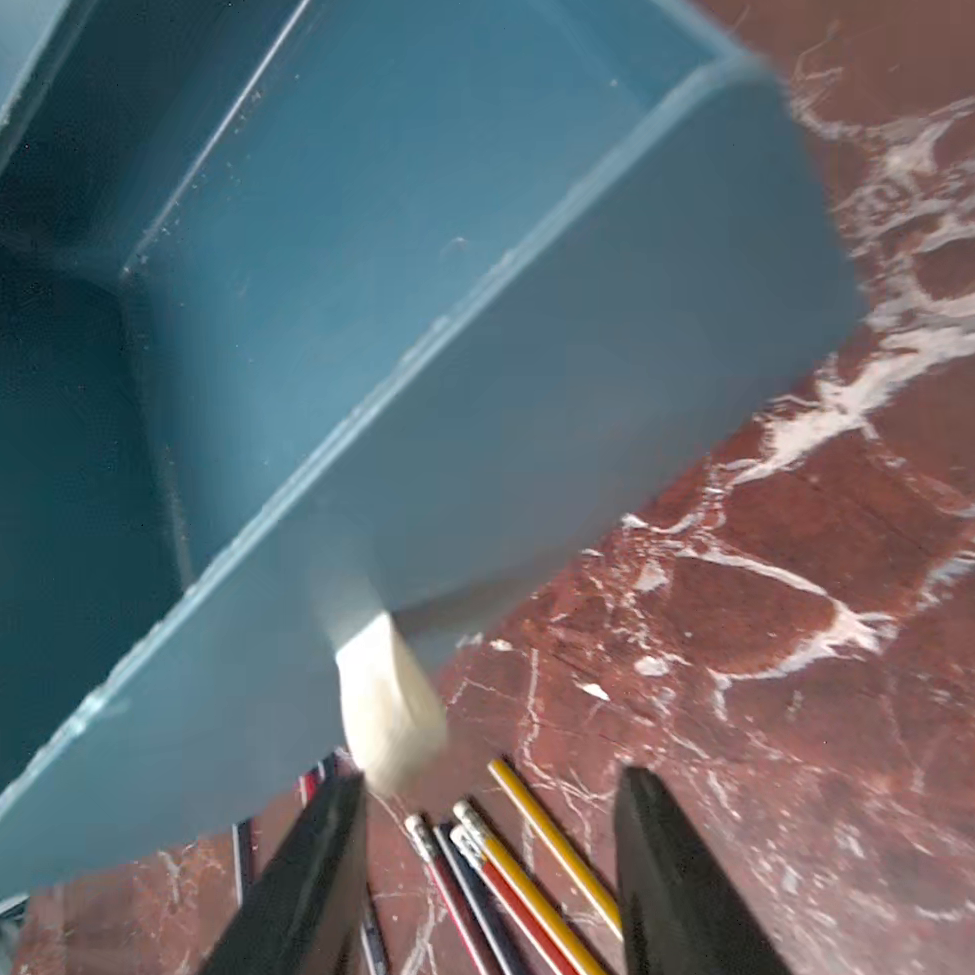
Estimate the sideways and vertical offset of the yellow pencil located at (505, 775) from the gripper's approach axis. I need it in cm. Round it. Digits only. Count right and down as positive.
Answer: 1, 17
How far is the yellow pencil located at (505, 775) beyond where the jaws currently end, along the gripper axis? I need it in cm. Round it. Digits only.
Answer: 13
